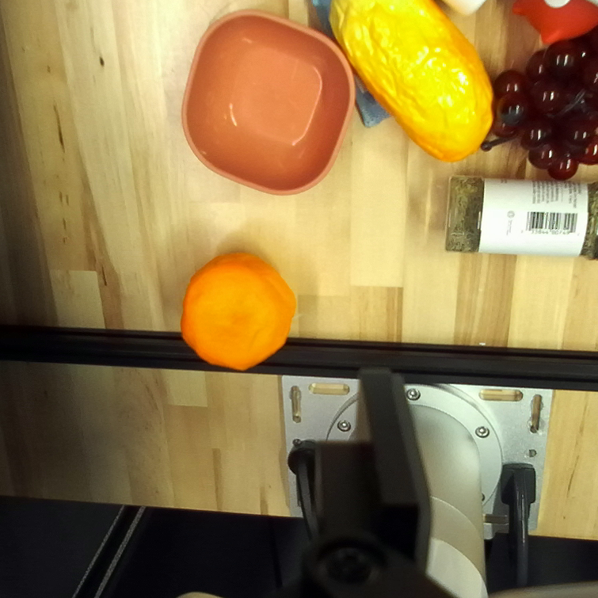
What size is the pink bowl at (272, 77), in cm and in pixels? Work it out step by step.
Physical size ~ 9.5 cm
Edges: (241, 183), (292, 22)
Size in the image = sqrt((292 - 241)**2 + (183 - 22)**2) = 169 px
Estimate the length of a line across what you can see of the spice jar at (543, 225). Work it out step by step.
Physical size ~ 4.1 cm
Edges: (542, 255), (545, 180)
Size in the image = sqrt((545 - 542)**2 + (255 - 180)**2) = 75 px
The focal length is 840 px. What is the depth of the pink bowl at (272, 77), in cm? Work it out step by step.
Distance = focal length * physical size / size in the image = 840 * 9.5 / 169 = 47.2 cm
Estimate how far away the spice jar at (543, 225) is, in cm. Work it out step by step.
Distance = focal length * physical size / size in the image = 840 * 4.1 / 75 = 45.9 cm
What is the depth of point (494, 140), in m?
0.492
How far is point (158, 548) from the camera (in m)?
1.085
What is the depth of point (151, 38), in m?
0.502
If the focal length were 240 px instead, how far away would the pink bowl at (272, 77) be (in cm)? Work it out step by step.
Distance = focal length * physical size / size in the image = 240 * 9.5 / 169 = 13.5 cm
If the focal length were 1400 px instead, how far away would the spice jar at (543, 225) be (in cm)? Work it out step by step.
Distance = focal length * physical size / size in the image = 1400 * 4.1 / 75 = 76.5 cm
